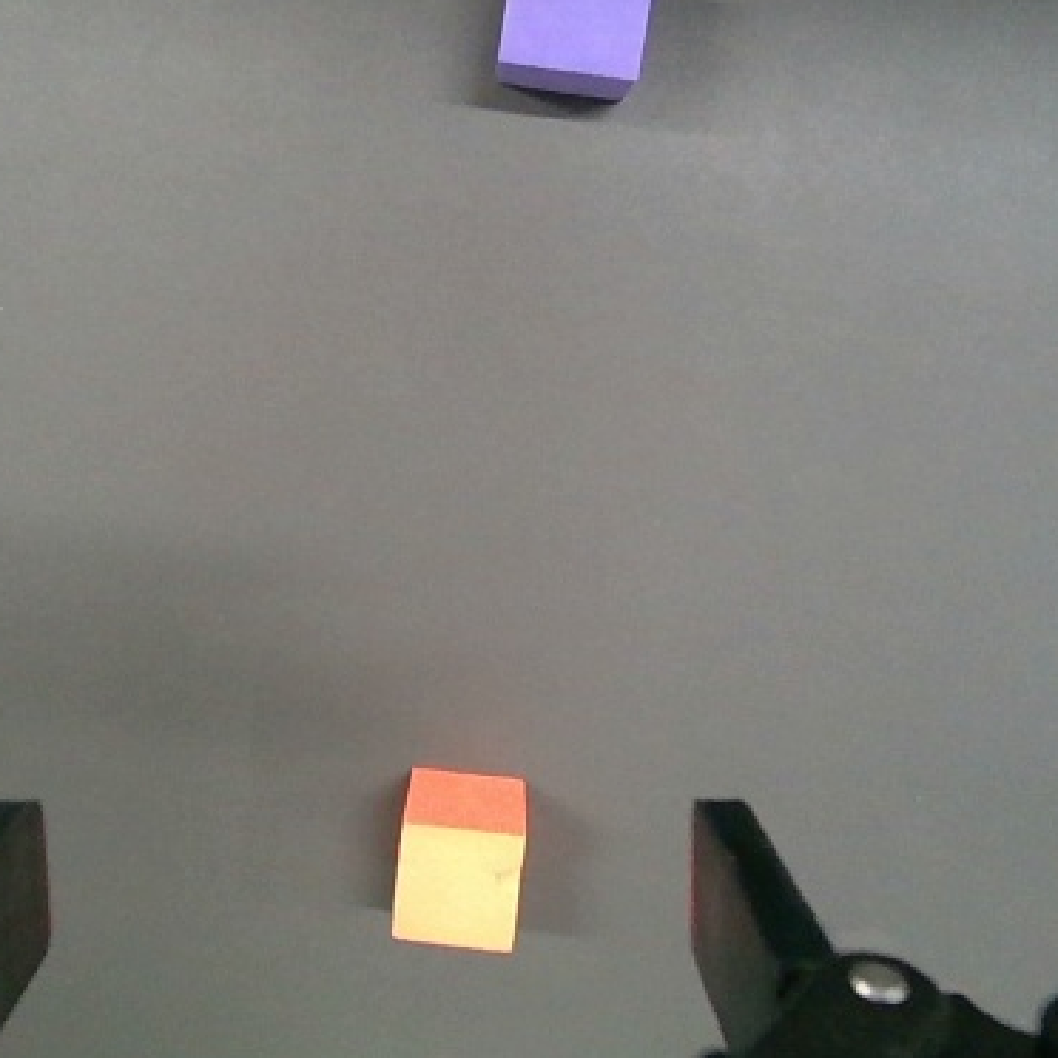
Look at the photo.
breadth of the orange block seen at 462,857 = 2.4 in
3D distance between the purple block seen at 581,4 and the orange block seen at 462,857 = 15.7 in
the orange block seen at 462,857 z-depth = 21.0 in
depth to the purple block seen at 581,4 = 18.6 in
